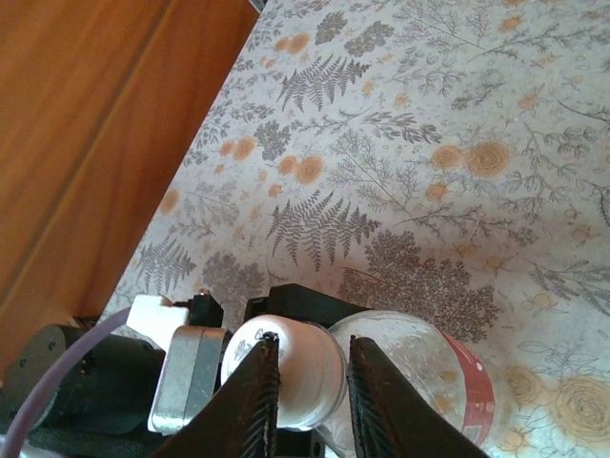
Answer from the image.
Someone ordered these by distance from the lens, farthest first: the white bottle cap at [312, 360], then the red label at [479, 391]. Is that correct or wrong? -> wrong
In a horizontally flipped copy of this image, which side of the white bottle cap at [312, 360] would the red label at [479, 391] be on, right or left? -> left
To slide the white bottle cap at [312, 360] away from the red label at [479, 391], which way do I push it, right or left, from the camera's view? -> left
